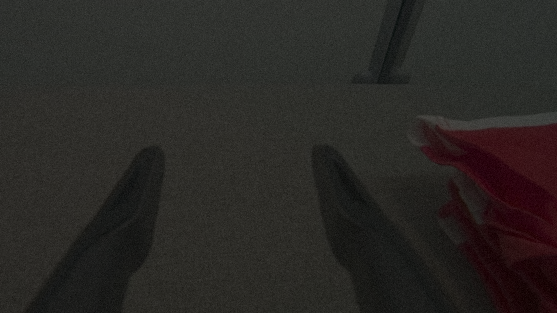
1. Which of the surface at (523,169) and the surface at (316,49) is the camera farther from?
the surface at (316,49)
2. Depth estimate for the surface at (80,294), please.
~2.4 inches
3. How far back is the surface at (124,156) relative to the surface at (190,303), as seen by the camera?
~3.0 inches
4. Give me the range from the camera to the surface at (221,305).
~7.1 inches
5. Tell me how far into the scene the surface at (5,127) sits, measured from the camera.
~10.8 inches
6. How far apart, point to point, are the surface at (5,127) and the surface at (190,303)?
~8.7 inches
